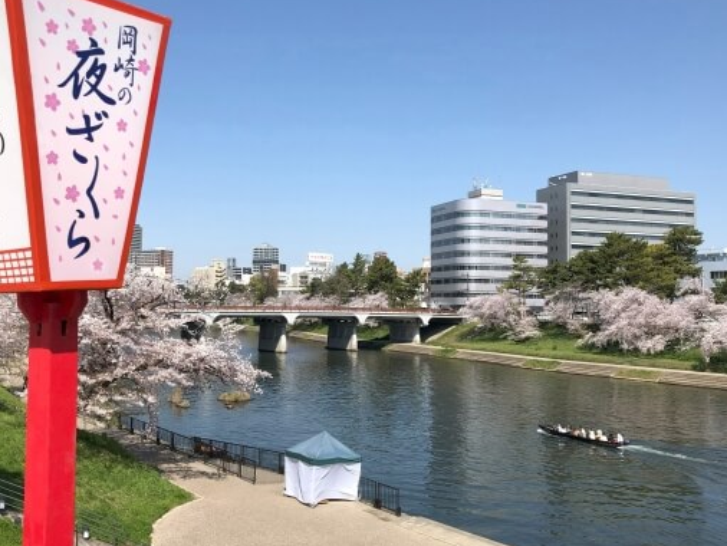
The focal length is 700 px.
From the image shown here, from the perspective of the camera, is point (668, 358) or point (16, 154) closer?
point (16, 154)

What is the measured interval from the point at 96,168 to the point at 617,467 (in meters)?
35.0

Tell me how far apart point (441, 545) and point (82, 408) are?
14131 millimetres

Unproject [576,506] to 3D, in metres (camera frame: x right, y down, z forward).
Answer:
(8.76, 9.60, 29.51)

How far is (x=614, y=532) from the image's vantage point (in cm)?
2653

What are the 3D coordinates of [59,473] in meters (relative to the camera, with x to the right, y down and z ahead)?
(-2.45, 1.61, 5.64)

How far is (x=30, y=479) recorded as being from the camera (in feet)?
18.4

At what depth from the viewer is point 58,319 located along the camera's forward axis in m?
5.67

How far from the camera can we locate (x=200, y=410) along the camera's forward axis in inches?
2069

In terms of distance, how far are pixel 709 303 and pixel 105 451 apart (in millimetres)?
72466

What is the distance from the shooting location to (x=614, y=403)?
55.6m

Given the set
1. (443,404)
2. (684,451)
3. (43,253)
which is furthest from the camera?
(443,404)

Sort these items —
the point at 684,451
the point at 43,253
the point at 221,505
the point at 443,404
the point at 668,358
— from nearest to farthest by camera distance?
the point at 43,253, the point at 221,505, the point at 684,451, the point at 443,404, the point at 668,358

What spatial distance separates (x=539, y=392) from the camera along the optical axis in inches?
2418

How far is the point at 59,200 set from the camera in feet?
18.5

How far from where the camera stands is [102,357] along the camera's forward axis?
26.4 meters

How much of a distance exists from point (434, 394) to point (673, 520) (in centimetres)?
3297

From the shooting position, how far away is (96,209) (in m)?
5.91

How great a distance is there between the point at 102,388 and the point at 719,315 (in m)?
68.2

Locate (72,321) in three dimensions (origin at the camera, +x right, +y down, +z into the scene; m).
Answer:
(-2.41, 0.40, 5.77)

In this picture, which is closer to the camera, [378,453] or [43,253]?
[43,253]

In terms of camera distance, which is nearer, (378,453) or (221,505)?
(221,505)

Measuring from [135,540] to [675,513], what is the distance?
21.3 metres
